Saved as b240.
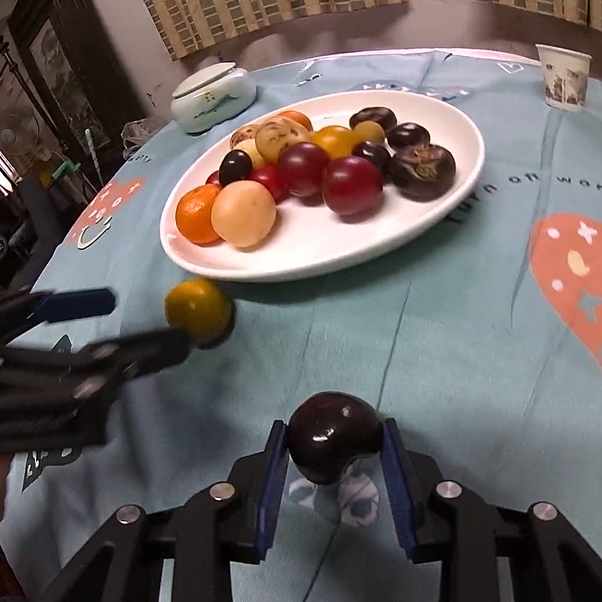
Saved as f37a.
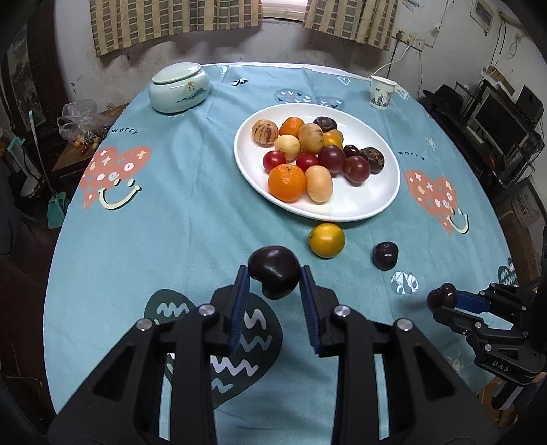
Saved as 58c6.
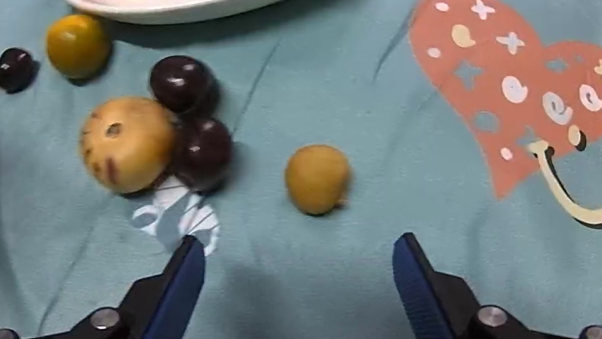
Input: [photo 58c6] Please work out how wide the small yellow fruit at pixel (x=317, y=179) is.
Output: 2.7 cm
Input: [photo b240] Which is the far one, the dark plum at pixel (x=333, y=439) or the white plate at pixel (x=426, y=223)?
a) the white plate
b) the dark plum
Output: a
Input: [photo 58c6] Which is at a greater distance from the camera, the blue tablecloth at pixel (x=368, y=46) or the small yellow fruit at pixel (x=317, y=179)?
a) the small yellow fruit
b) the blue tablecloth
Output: b
